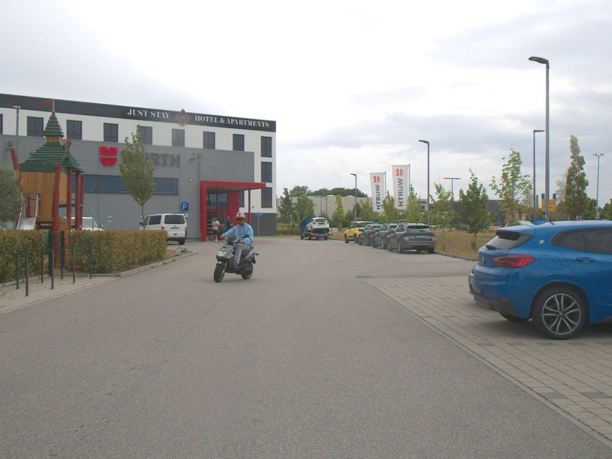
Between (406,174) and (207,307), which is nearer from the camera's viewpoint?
(207,307)

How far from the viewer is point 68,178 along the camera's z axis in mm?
23018

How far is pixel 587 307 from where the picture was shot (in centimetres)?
889

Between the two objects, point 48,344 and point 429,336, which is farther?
point 429,336

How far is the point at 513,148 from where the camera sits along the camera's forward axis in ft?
117

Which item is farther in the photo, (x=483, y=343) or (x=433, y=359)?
(x=483, y=343)

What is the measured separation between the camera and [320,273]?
19754mm

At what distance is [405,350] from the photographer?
26.2 feet

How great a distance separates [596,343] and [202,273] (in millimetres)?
12307

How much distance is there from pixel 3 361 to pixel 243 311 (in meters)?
4.64

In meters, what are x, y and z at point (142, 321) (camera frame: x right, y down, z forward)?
(-2.43, 1.30, 9.78)

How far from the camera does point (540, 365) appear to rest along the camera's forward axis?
716 cm

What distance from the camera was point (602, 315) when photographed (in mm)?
8926

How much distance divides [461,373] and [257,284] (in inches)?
374

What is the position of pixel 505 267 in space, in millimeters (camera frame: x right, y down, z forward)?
(2757, 498, 9156)

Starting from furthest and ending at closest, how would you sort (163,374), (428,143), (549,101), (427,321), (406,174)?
(406,174), (428,143), (549,101), (427,321), (163,374)

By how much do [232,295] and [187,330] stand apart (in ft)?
14.6

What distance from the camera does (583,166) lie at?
47.0 m

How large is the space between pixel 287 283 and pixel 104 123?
64.6 meters

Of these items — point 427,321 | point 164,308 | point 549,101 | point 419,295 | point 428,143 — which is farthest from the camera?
point 428,143

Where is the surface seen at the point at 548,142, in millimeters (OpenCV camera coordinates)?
(7175, -2462, 19562)

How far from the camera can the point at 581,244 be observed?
893 cm

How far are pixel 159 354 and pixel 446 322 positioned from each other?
4.70 meters
